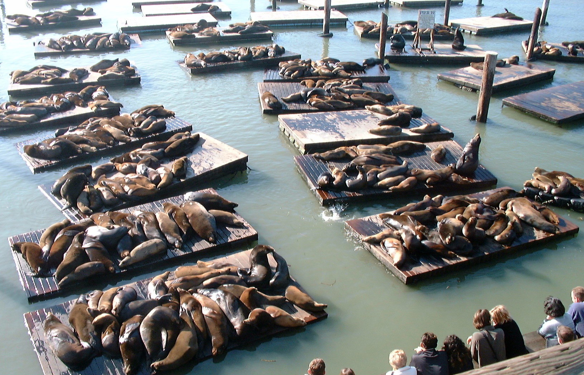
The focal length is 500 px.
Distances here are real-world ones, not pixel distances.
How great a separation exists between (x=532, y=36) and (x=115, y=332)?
17.9 metres

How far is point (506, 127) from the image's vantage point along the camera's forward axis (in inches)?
508

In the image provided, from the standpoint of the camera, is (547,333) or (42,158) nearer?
(547,333)

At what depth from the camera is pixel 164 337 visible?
18.1 ft

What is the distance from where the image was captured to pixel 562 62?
18610 millimetres

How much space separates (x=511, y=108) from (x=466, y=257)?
335 inches

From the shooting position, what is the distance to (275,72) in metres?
16.3

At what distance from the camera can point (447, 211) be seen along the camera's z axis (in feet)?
26.6

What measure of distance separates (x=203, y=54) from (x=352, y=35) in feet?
28.1

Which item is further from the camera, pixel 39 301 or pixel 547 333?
pixel 39 301

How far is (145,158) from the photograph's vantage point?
387 inches

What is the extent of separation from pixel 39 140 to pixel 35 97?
4190 mm

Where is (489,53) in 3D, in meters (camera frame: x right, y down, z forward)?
(5.01, -3.40, 12.60)

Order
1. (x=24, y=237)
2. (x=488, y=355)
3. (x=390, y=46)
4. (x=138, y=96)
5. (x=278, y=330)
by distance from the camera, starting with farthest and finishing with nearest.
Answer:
(x=390, y=46) > (x=138, y=96) > (x=24, y=237) > (x=278, y=330) > (x=488, y=355)

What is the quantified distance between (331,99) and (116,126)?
5.48m

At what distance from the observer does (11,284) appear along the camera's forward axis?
710 centimetres

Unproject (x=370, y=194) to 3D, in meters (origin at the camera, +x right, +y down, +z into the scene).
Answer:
(1.44, 0.13, 9.14)

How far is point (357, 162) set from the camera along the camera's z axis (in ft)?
32.2

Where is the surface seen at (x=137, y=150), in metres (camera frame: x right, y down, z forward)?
(-3.14, -0.76, 10.21)

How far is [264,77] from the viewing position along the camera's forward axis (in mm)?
15736

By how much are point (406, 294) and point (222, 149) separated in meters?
5.39

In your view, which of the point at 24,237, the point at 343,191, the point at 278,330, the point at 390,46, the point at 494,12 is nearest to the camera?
the point at 278,330

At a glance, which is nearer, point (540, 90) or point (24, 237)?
point (24, 237)
